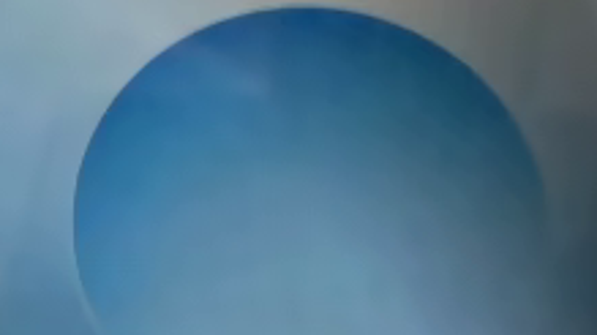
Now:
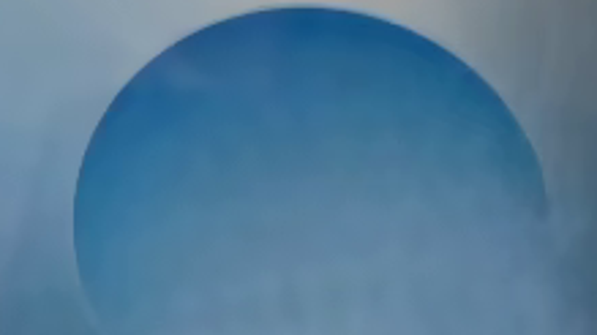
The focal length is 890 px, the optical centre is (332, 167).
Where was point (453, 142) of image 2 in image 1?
moved
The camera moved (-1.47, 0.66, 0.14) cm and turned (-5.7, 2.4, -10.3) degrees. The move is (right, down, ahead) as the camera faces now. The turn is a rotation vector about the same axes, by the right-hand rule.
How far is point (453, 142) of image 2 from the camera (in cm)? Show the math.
Same point in image 1: it moved, so can't triangulate
Depth by eye ~ 7.9 cm
